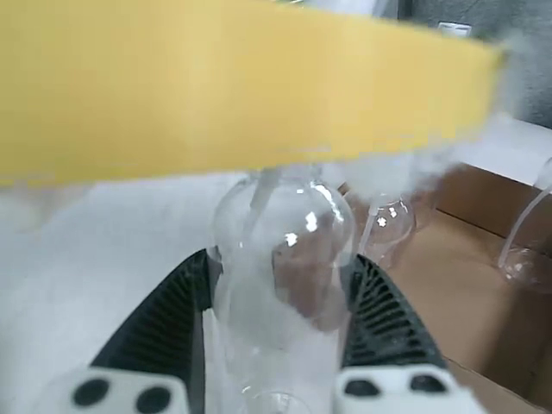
Q1. Let me know the depth of point x=516, y=325. Use cm.
A1. 25.7 cm

Q2. Let me know the depth of point x=513, y=354. Use cm.
A2. 24.2 cm

Q3. Let me know the depth of point x=429, y=383. Use cm.
A3. 7.6 cm

Q4. Let me know the depth of point x=511, y=128. Use cm.
A4. 44.9 cm

